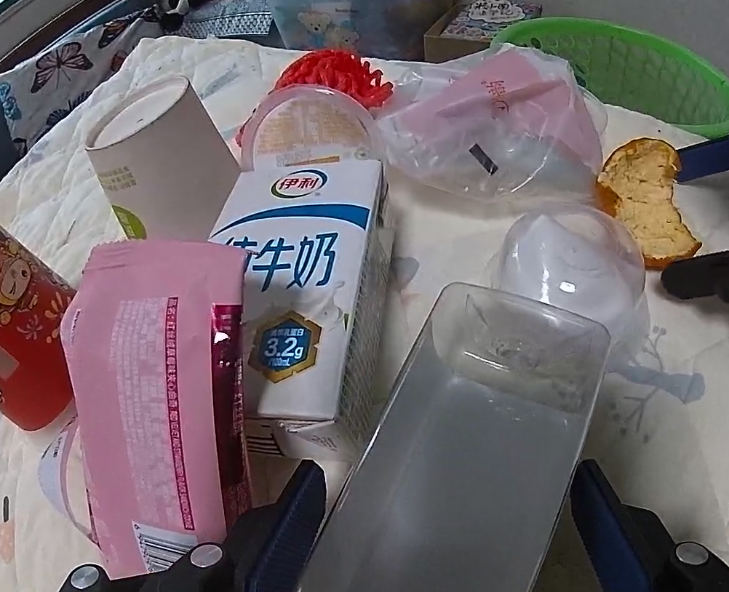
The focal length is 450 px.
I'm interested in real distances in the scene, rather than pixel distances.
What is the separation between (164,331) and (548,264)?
0.407ft

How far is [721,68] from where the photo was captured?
0.66m

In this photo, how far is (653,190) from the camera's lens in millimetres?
179

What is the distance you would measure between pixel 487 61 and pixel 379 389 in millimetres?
162

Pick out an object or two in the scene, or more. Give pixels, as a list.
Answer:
- clear plastic bottle [447, 513]

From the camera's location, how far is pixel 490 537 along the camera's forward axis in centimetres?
8.3

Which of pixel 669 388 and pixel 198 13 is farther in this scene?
pixel 198 13

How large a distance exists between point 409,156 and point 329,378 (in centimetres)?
10.2

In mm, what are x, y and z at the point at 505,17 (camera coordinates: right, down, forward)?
(285, -655, 853)

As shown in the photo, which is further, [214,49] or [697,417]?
[214,49]

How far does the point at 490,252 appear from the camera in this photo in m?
0.19

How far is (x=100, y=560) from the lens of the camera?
0.14 m

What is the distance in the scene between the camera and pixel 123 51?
1143 mm

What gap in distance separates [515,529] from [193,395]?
0.262 feet

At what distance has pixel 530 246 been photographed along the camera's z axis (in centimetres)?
15.2

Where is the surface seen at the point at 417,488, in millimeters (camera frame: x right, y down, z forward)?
(11, 42, 92)

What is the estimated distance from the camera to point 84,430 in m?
0.10

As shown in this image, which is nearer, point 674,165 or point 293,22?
point 674,165
